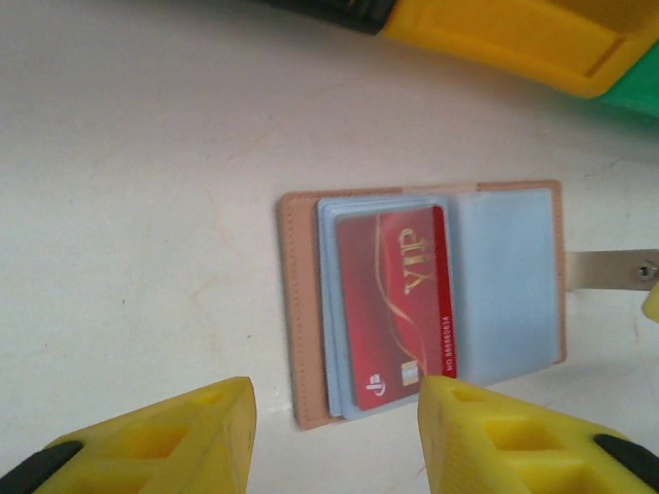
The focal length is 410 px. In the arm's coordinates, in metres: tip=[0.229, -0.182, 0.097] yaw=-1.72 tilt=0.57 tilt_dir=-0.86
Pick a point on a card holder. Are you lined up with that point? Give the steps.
Card holder: at (298, 310)
Spot straight below the gripper: (259, 325)
Offset right in the image ~ 0.016 m
Offset up in the image ~ 0.005 m
Image right, in the arm's axes = (cos(yaw), sin(yaw)) = (cos(-1.72), sin(-1.72)) = (-0.149, -0.989)
Image up, in the arm's axes = (-sin(yaw), cos(yaw)) = (0.989, -0.149)
Move = offset right * image right + offset up * image up = 0.016 * (-0.149, -0.989) + 0.005 * (0.989, -0.149) = (0.003, -0.017) m
Target = tip + move = (0.229, -0.182) + (0.003, -0.017) = (0.232, -0.199) m
Length of the move = sqrt(0.003**2 + (-0.017)**2) = 0.017 m
Lined up (within 0.02 m)? 0.017 < 0.02, so yes
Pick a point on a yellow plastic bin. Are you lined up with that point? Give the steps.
Yellow plastic bin: at (515, 31)
Spot straight below the gripper: (259, 325)
Offset right in the image ~ 0.098 m
Offset up in the image ~ 0.119 m
Image right, in the arm's axes = (cos(yaw), sin(yaw)) = (cos(-1.72), sin(-1.72)) = (-0.149, -0.989)
Image up, in the arm's axes = (-sin(yaw), cos(yaw)) = (0.989, -0.149)
Move = offset right * image right + offset up * image up = 0.098 * (-0.149, -0.989) + 0.119 * (0.989, -0.149) = (0.103, -0.115) m
Target = tip + move = (0.229, -0.182) + (0.103, -0.115) = (0.332, -0.297) m
Length of the move = sqrt(0.103**2 + (-0.115)**2) = 0.154 m
Lined up (within 0.02 m)? 0.154 >= 0.02, so no
